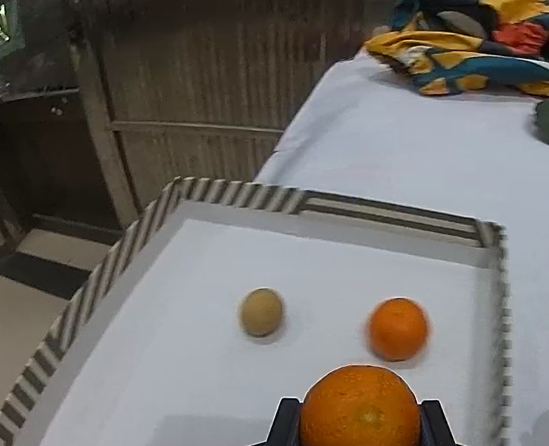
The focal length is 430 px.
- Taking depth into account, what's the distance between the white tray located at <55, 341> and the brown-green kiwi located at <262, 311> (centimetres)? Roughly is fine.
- The distance is about 12 centimeters.
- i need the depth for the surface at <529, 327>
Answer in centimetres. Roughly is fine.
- It's roughly 22 centimeters from the lens.
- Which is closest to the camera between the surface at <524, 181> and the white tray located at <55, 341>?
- The white tray located at <55, 341>, it seems.
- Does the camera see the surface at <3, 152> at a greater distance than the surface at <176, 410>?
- Yes
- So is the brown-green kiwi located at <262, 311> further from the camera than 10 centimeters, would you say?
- Yes
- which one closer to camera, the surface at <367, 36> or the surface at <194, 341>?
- It looks like the surface at <194, 341> is nearer.
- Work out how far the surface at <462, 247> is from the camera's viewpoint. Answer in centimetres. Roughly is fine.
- Somewhere near 25 centimeters.
